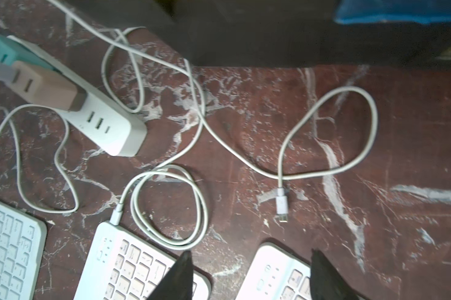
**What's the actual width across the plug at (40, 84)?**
3.3 cm

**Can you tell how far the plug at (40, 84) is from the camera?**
18.7 cm

